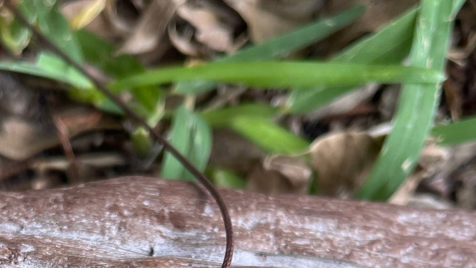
Q1. How much is the width of the green grass blade seen at (278, 75)?
A1. 0.006 meters

Q2. What's the overall length of the green grass blade seen at (278, 75)?
A2. 0.077 meters

Q3. what is distance of the green grass blade seen at (278, 75) to the camera
A3. 0.262 meters

